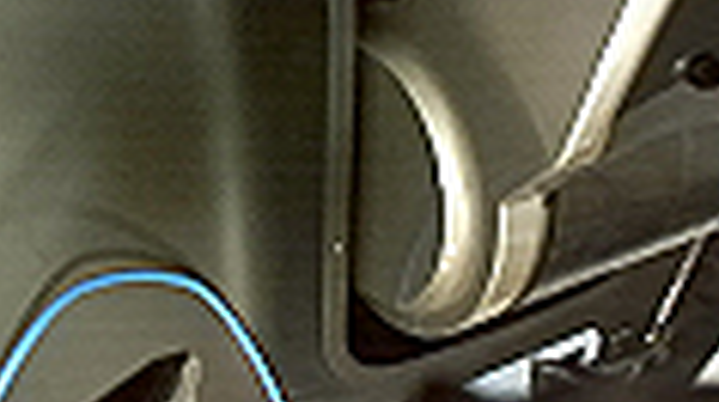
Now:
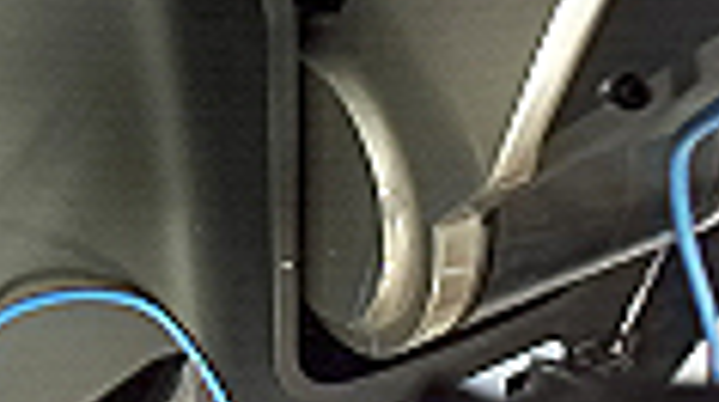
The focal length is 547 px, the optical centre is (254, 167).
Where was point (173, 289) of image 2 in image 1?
[224, 270]
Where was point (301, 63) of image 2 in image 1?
[359, 50]
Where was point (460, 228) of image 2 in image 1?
[521, 209]
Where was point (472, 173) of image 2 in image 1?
[539, 151]
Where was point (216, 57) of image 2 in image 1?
[272, 43]
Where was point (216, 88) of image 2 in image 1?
[272, 73]
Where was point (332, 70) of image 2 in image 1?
[392, 56]
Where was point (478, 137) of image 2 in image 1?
[546, 117]
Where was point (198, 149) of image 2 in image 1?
[251, 134]
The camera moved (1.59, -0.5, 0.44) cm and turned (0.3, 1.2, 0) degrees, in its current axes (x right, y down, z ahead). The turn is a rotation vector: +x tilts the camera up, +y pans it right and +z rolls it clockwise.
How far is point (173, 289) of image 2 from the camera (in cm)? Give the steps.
In image 1: (224, 270)
Lens distortion: small
Without the rotation = (224, 270) rotated by (-0.3, -1.2, 0) degrees = (212, 273)
Parallax in x = 212 - 173 = 39 px
Pixels from centre = 212 - 254 = -42 px
Depth = (focal length * move right - pixels from centre * move ahead) / parallax = (547 * 1.59 - (-42) * 0.44) / 39 = (869.73 - (-18.48)) / 39 = 888.21 / 39 = 22.8 cm
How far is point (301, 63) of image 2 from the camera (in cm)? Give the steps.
In image 1: (359, 50)
Lens distortion: small
Without the rotation = (359, 50) rotated by (-0.3, -1.2, 0) degrees = (347, 53)
Parallax in x = 347 - 301 = 46 px
Pixels from centre = 347 - 254 = 93 px
Depth = (focal length * move right - pixels from centre * move ahead) / parallax = (547 * 1.59 - 93 * 0.44) / 46 = (869.73 - 40.92) / 46 = 828.81 / 46 = 18.0 cm
